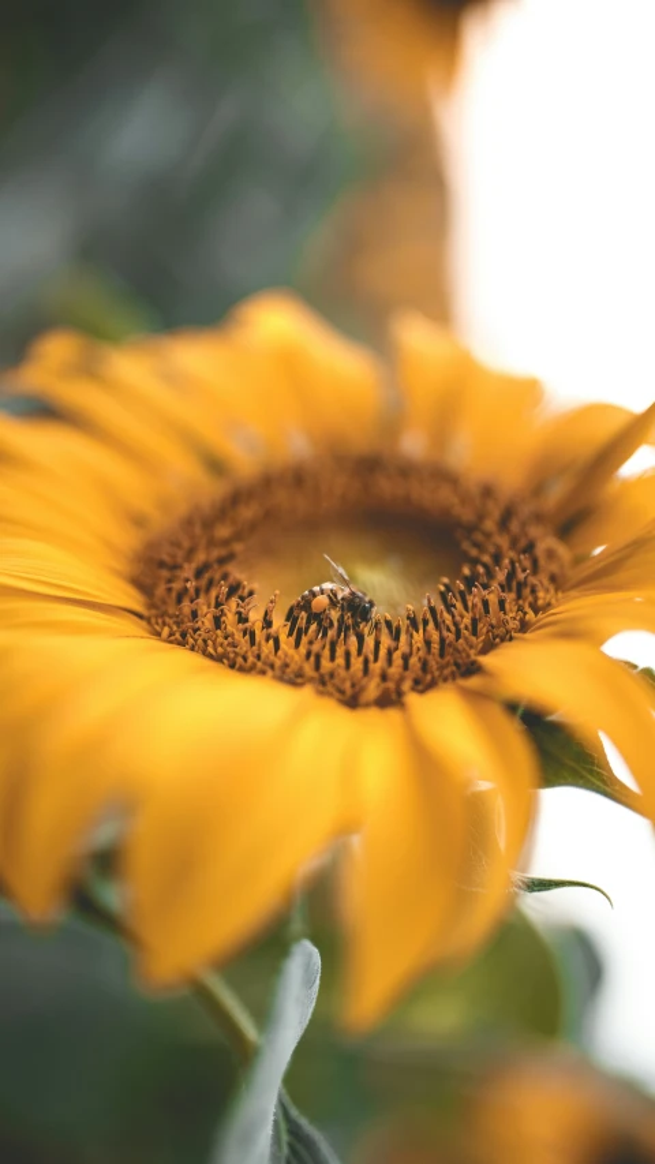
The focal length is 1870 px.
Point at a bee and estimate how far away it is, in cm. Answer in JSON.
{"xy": [337, 598], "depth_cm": 35.7}
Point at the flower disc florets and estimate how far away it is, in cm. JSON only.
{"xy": [333, 636], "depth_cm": 34.1}
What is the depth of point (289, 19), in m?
0.504
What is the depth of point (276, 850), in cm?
25.9
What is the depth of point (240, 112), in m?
0.509
